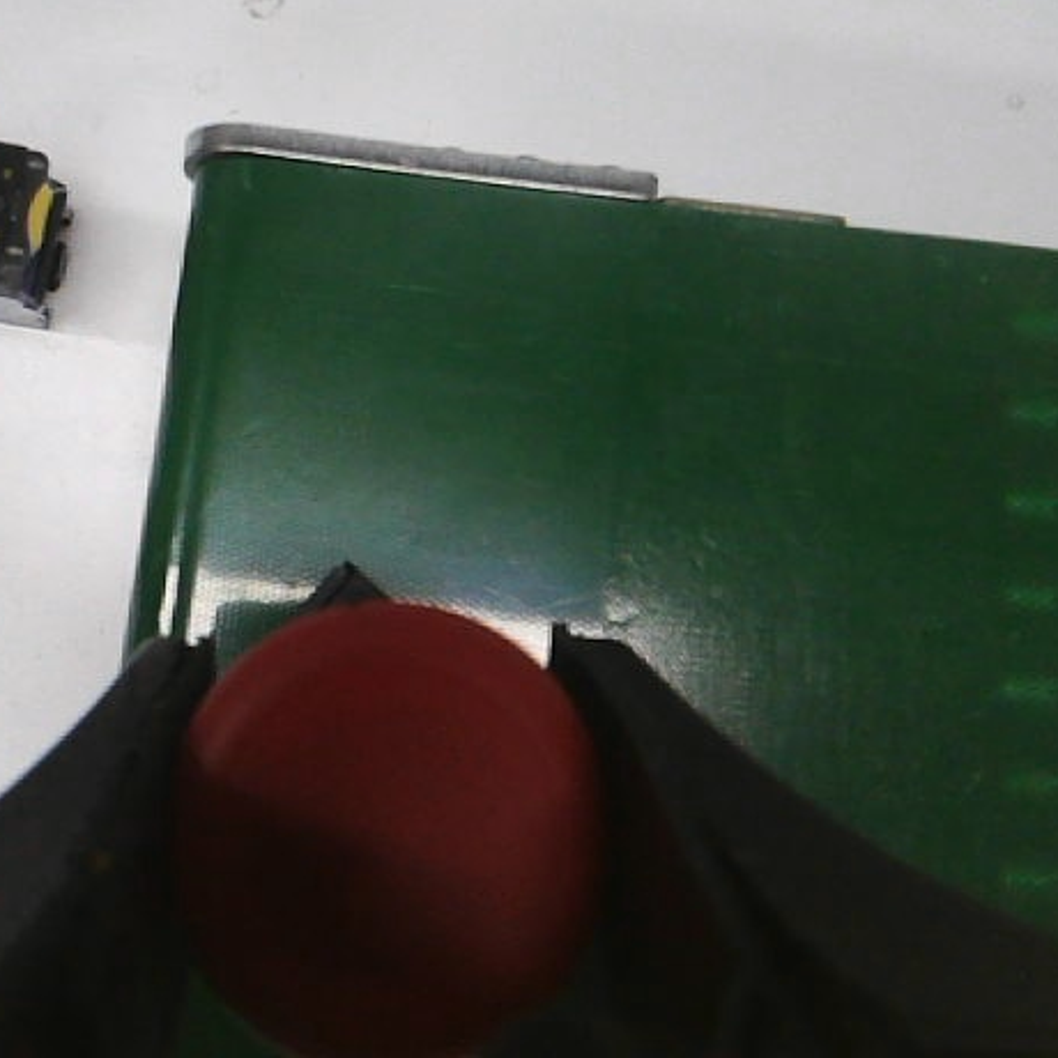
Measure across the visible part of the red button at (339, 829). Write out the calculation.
True span ≈ 3.7 cm
Edges: (178, 829), (596, 829)
Apparent span = 596 - 178 = 418 px
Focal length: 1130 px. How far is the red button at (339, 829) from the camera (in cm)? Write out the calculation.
Depth = focal length * true span / apparent span = 1130 * 3.7 / 418 = 10.0 cm
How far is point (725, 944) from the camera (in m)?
0.076
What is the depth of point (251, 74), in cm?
27.1
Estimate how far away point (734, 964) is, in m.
0.075
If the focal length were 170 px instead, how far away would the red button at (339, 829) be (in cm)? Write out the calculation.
Depth = focal length * true span / apparent span = 170 * 3.7 / 418 = 1.5 cm
